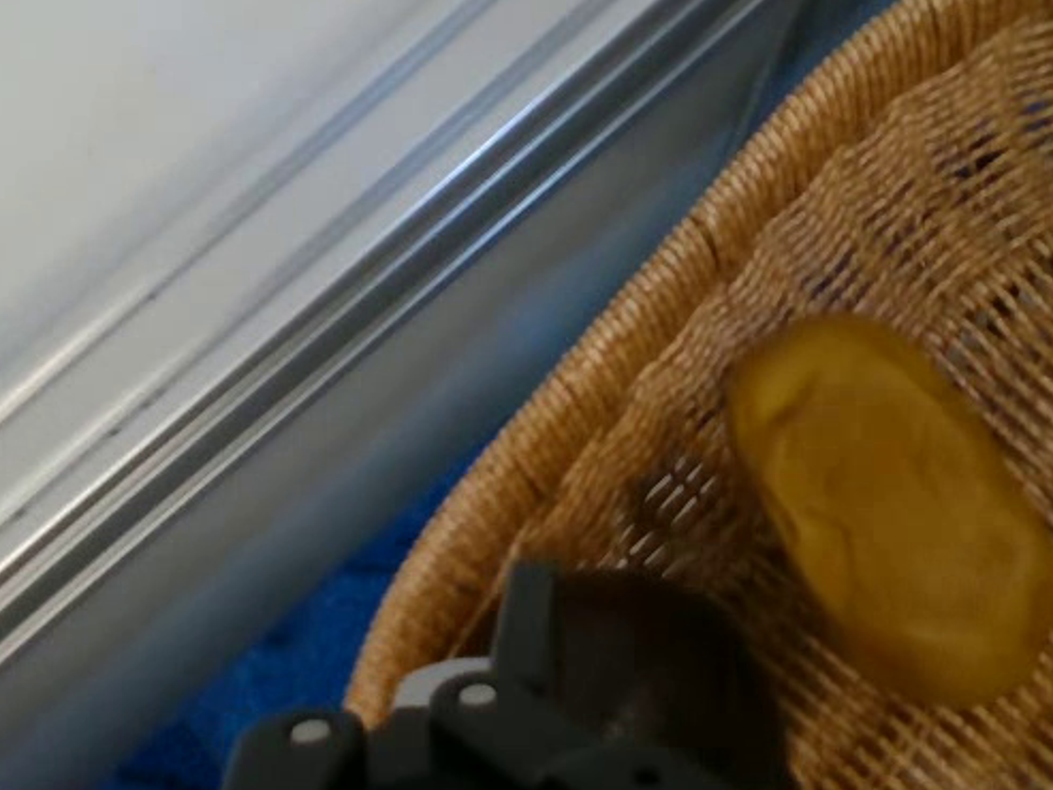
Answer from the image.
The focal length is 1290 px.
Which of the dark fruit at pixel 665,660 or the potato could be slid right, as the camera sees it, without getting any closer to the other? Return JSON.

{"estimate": "the potato"}

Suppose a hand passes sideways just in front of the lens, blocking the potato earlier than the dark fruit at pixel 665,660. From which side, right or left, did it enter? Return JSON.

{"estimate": "right"}

